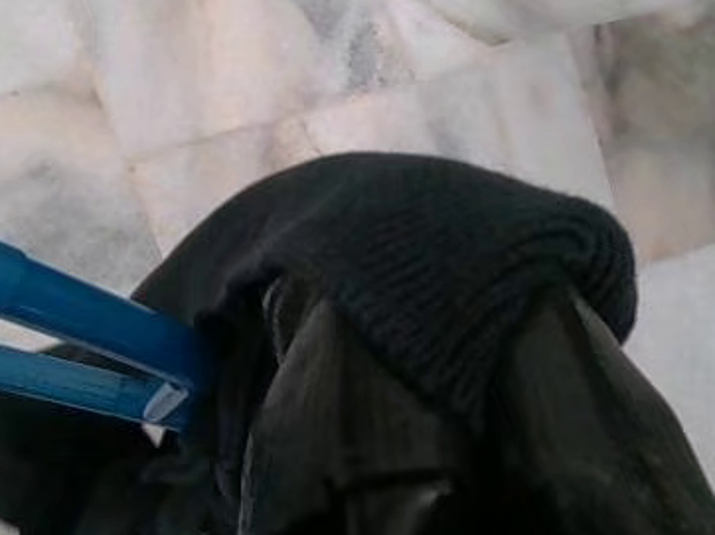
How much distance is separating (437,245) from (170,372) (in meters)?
0.081

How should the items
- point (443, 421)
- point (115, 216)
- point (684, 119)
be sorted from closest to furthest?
point (443, 421)
point (115, 216)
point (684, 119)

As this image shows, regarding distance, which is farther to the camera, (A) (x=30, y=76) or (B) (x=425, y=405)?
(A) (x=30, y=76)

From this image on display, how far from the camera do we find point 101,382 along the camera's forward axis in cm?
14.7

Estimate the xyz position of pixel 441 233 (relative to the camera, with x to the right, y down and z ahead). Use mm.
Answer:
(7, -3, 71)

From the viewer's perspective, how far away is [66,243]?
804 millimetres

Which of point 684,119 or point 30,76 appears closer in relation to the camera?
point 30,76

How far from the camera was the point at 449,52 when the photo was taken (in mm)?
966

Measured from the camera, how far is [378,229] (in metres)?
0.073

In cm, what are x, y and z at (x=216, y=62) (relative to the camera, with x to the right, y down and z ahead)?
(-15.8, -22.8, 89.7)

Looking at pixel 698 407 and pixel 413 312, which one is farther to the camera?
pixel 698 407

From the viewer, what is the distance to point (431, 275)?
0.067 m

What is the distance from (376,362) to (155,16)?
2.984 feet

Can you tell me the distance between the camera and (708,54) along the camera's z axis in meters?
1.052

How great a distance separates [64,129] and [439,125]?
0.413m

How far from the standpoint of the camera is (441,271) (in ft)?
0.222

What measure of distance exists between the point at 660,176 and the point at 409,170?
0.975 m

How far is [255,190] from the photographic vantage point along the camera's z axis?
131mm

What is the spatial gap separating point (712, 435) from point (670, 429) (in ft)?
3.065

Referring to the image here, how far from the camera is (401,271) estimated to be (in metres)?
0.068

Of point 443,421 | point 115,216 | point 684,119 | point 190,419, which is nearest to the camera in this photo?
point 443,421

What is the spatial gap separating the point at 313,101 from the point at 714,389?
21.56 inches

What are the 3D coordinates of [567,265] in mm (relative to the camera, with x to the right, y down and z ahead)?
(18, 0, 73)
